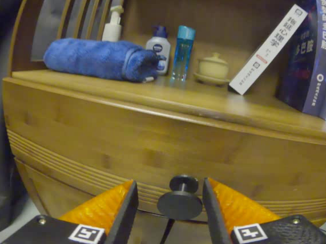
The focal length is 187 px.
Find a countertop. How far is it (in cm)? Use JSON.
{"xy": [215, 107], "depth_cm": 17.2}
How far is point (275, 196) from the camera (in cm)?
16.2
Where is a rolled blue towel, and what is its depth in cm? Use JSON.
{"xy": [101, 60], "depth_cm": 22.1}
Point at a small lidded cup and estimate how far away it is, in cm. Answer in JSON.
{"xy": [213, 67], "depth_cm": 37.5}
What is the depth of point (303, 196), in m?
0.159
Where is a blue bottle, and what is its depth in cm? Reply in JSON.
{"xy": [183, 52], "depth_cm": 39.6}
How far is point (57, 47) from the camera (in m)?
0.223
